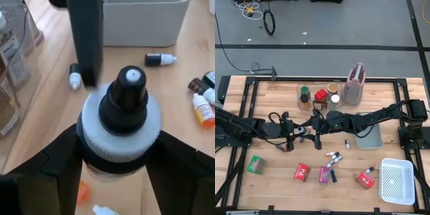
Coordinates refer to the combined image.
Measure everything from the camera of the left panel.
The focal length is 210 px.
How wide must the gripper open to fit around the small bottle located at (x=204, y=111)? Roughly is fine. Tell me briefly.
My estimate is 0.02 m.
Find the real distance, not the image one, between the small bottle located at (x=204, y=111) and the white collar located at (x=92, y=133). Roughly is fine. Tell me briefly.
About 0.21 m.
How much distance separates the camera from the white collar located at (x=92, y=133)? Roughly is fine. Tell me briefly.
It's about 0.08 m away.
